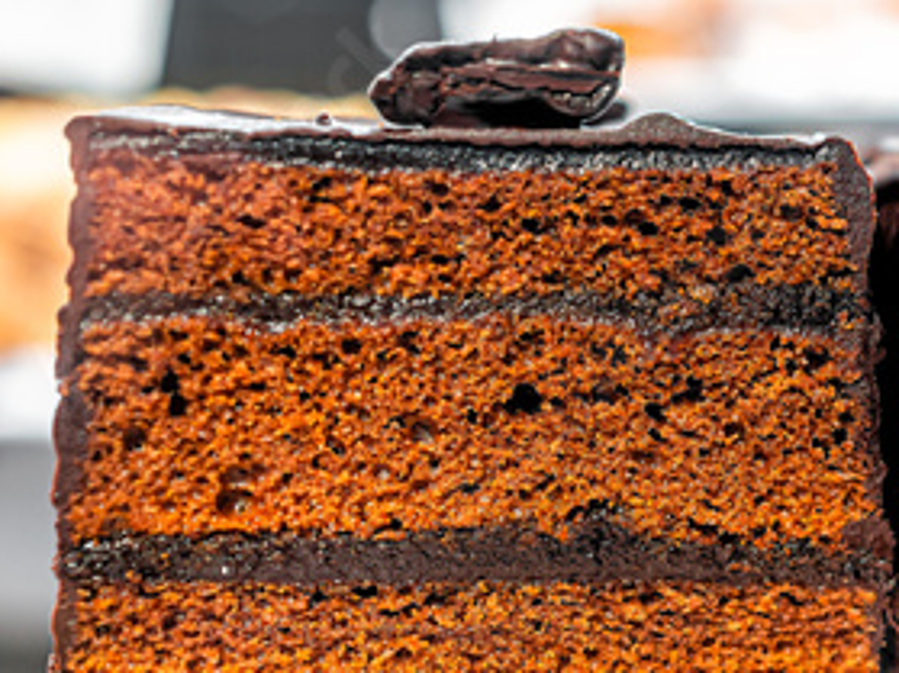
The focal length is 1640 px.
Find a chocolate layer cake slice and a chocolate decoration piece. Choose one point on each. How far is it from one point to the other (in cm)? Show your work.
Chocolate layer cake slice: at (462, 413), depth: about 18.3 cm
Chocolate decoration piece: at (504, 82), depth: about 18.0 cm
Gap across the image: about 3.7 cm
Depth gap = 18.3 - 18.0 = 0.3 cm
Straight-line distance = sqrt(gap across the image^2 + depth gap^2) = sqrt(3.7^2 + 0.3^2) = 3.7 cm
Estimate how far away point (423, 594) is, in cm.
18.6
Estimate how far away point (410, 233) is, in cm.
18.0
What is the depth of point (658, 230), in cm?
18.2
